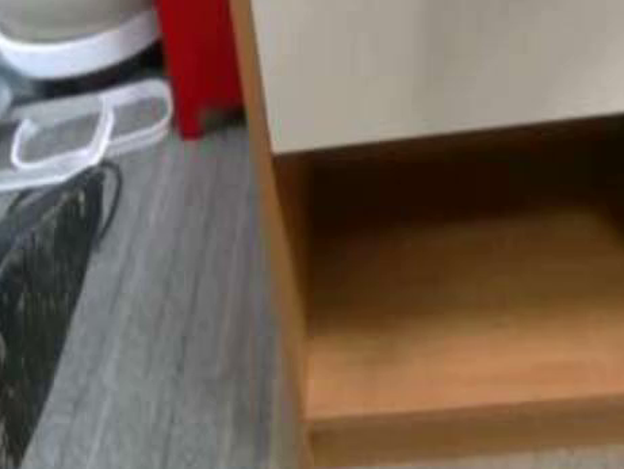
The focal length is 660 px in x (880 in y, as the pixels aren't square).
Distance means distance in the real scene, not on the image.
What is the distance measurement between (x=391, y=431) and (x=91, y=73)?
0.768 metres

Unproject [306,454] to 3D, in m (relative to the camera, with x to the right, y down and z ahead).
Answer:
(-0.005, 0.144, 0.595)

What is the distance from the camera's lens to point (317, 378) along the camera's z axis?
603 millimetres

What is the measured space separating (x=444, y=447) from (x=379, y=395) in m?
0.077

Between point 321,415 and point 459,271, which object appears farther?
point 459,271

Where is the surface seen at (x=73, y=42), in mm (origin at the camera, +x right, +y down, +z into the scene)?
(-393, -237, 1075)

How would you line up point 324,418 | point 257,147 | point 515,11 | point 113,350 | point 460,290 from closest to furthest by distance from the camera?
point 515,11 < point 257,147 < point 324,418 < point 460,290 < point 113,350

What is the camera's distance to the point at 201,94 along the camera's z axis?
3.249ft

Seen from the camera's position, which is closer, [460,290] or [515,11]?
[515,11]

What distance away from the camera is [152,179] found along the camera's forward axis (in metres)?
0.957

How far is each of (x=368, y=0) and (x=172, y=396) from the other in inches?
17.12

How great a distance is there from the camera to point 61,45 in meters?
1.074

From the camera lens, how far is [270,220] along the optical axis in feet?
1.553

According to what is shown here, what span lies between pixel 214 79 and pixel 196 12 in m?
0.084

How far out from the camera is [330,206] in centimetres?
75.6

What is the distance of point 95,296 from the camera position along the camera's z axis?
821mm

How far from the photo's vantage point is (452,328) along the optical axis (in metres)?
0.623

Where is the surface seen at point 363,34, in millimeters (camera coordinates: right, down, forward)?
(31, -91, 395)

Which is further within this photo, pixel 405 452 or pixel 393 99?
pixel 405 452

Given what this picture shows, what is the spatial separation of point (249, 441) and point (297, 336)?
15.6cm

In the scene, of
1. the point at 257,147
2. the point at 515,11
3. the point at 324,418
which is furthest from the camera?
the point at 324,418

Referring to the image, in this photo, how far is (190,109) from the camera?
0.998 meters

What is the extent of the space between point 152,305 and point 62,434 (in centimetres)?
15.6
